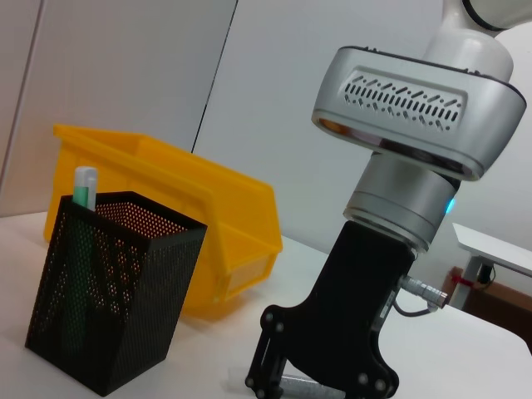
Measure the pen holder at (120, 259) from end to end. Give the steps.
Physical span ≈ 13.6 cm
Opposite edges: (80, 381), (140, 195)
Apparent span = √((140 − 80)² + (381 − 195)²) = 195 px
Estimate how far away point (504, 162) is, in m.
2.541
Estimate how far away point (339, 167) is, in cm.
83.9
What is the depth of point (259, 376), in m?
0.344
